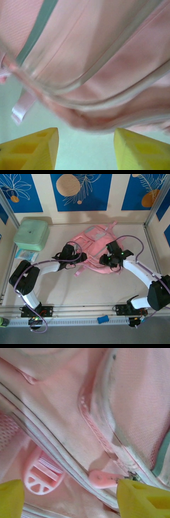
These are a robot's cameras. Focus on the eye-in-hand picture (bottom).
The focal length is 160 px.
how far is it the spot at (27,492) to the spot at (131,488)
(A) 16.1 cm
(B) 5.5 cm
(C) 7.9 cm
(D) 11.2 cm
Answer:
C
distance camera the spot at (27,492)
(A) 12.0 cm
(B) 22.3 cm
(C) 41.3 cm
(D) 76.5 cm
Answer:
A
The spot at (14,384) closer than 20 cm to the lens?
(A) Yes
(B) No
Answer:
A
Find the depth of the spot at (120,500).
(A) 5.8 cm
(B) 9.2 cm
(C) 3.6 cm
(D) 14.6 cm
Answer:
B
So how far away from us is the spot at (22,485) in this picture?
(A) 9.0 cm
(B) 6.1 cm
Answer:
A
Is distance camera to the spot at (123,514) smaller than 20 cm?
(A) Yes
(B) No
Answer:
A
